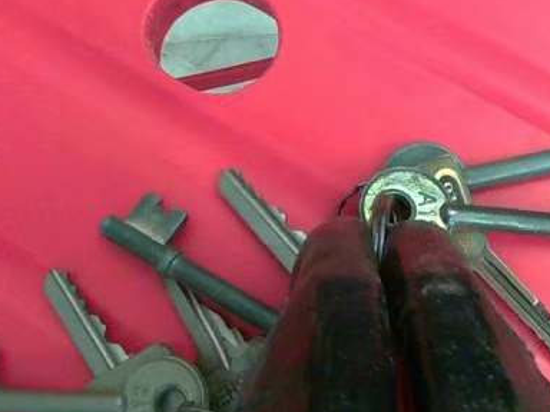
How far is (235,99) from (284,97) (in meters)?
0.01

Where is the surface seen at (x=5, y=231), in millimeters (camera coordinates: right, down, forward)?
(-62, 6, 139)

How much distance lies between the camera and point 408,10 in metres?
0.14

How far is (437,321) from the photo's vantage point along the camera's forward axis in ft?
0.20

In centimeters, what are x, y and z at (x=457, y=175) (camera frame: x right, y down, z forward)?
(3.9, -0.7, 12.0)

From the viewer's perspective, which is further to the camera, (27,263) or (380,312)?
(27,263)

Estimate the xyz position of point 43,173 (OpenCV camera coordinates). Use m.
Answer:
(-0.054, -0.008, 0.142)

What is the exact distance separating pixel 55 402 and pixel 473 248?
3.58 inches

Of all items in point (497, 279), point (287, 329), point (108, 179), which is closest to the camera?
point (287, 329)

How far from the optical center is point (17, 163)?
14.3cm

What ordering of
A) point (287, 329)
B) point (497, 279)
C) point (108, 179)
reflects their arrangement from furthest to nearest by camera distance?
1. point (108, 179)
2. point (497, 279)
3. point (287, 329)

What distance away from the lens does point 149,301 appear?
0.429ft

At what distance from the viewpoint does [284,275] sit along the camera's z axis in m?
0.13

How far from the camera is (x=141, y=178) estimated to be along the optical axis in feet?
0.45

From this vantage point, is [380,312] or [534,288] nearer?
[380,312]

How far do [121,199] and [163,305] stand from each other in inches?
1.06

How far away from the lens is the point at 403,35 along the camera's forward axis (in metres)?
0.14

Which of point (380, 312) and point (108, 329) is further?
point (108, 329)

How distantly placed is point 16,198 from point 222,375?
0.214ft

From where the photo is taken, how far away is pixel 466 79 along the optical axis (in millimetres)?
133

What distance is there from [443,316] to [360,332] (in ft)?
0.03

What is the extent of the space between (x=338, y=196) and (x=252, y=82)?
36 mm

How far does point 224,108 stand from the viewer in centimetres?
14.0
